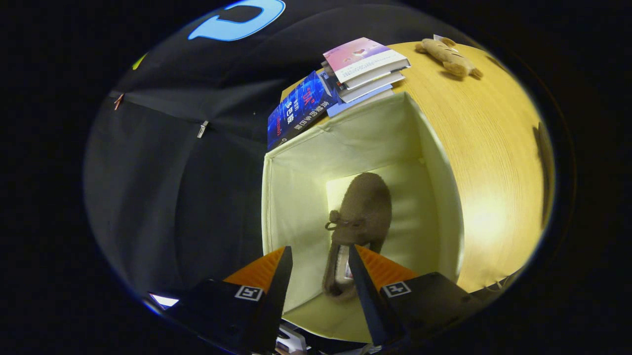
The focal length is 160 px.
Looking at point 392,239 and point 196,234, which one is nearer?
point 392,239

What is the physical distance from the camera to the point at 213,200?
0.65m

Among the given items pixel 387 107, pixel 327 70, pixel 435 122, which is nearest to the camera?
pixel 387 107

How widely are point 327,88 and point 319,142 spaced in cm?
23.4

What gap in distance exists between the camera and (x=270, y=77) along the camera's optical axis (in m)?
0.56

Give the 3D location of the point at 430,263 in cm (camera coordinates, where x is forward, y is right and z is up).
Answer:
(18.3, 17.4, -14.4)

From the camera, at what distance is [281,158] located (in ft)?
0.75

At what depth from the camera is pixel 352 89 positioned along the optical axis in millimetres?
279

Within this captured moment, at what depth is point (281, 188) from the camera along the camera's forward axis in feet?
0.76

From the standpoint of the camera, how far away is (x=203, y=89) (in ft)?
1.69

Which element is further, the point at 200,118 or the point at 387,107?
the point at 200,118

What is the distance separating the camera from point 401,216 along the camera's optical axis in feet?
0.77

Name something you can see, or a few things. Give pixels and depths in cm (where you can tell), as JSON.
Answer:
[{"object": "tan plush toy", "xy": [449, 56]}, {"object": "leaning blue book", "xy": [301, 111], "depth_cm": 37.0}, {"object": "open cream fabric storage box", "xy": [301, 192], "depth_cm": 27.0}, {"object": "wooden table", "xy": [494, 148]}]

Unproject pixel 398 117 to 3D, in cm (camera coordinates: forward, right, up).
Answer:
(14.5, 8.3, 8.2)

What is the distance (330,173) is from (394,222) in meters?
0.15

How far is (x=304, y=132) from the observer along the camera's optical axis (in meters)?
0.18

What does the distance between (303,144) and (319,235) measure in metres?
0.19

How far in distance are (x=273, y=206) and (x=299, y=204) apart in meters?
0.05
